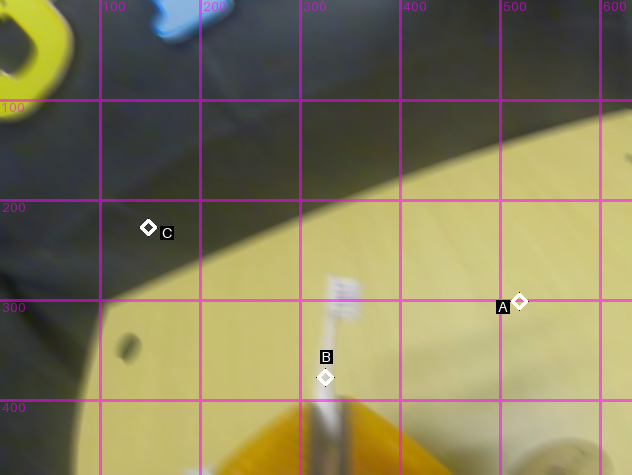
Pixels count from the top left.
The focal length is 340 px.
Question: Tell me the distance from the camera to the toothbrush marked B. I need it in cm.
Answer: 14.4 cm

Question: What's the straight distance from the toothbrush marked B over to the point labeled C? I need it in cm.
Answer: 49.2 cm

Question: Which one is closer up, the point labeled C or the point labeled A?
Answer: The point labeled A

